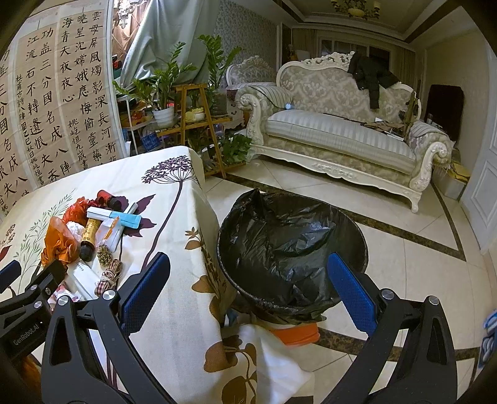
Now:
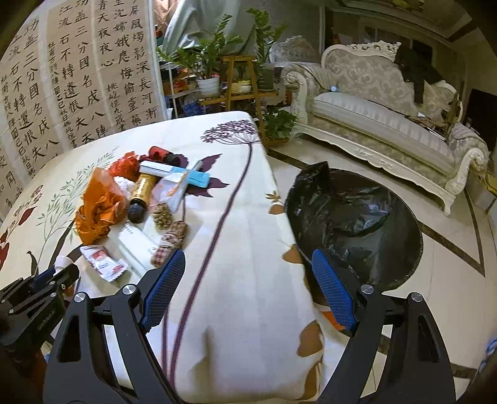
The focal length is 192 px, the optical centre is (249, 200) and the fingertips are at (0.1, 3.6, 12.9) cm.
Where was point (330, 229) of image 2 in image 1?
[270, 252]
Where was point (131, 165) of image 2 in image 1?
[81, 210]
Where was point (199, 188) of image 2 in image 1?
[133, 229]
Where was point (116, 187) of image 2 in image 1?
[68, 232]
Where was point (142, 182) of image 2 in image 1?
[89, 226]
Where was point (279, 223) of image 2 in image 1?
[193, 257]
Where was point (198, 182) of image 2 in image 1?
[131, 224]
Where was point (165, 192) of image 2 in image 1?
[102, 236]
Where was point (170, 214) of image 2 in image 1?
[109, 254]
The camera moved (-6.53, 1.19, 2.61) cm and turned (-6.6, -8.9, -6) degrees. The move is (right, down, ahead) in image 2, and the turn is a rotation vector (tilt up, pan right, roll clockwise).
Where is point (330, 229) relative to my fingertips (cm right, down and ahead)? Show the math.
In image 1: (270, 252)
Lens distortion: too large to triangulate
Depth ≈ 34.6 cm
Right of the camera ≈ 15.8 cm
Down from the camera ≈ 5.5 cm
Offset = (right, down, depth) − fingertips = (15.8, 5.5, 34.6) − (0.1, 3.6, 12.9) = (15.7, 1.9, 21.7) cm
If I closed now, would that point be between the fingertips? no
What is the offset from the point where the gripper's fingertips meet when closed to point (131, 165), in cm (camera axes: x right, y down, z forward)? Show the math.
In image 1: (81, 210)
Lens distortion: too large to triangulate
Depth ≈ 23.0 cm
Right of the camera ≈ -16.6 cm
Down from the camera ≈ -4.9 cm
Offset = (right, down, depth) − fingertips = (-16.6, -4.9, 23.0) − (0.1, 3.6, 12.9) = (-16.7, -8.5, 10.1) cm
If I closed now, would that point be between the fingertips? no
